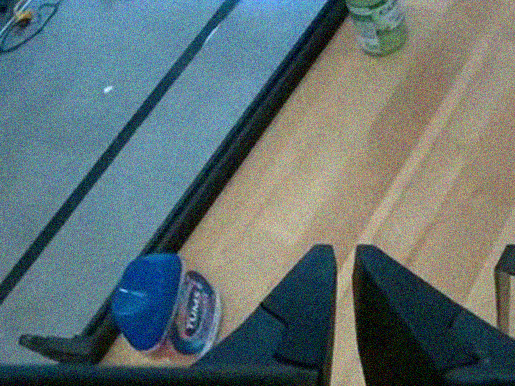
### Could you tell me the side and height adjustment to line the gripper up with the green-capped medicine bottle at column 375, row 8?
Right: 59 mm, then up: 52 mm

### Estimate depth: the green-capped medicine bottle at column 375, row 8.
456 mm

